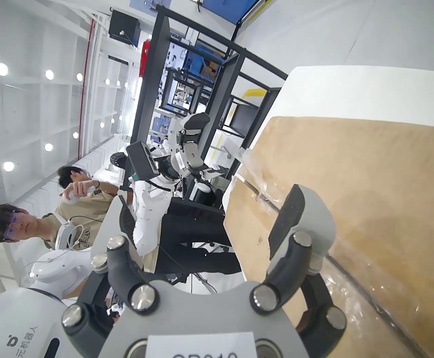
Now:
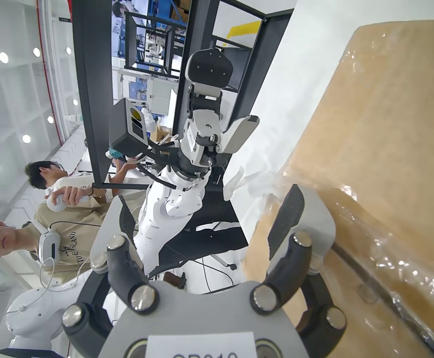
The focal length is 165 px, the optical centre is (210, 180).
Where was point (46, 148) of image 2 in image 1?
[64, 159]
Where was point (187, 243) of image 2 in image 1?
[184, 255]
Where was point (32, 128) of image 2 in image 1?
[56, 139]
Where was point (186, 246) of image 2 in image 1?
[184, 258]
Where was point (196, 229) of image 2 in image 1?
[192, 245]
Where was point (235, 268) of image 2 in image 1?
hidden
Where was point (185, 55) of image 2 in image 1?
[209, 105]
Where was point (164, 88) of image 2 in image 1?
hidden
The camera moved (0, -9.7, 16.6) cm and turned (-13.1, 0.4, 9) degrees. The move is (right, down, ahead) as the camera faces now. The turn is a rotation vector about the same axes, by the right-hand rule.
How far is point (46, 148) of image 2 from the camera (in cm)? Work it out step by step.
Match in image 1: (64, 159)
Lens distortion: too large to triangulate
Estimated depth ≈ 415.1 cm
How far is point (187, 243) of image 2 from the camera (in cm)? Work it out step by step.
Match in image 1: (184, 255)
Lens distortion: small
With the camera's turn undone = (184, 255) rotated by (13.1, -0.4, -9) degrees = (193, 216)
Disparity in y = 216 - 243 = -27 px
Pixels from centre = 216 - 180 = 36 px
Depth = (focal length × move down - pixels from centre × move ahead) / disparity = (165 × (-9.7) - 36 × 16.6) / (-27) = (-1600.5 - 597.6) / (-27) = -2198.1 / (-27) = 81.4 cm
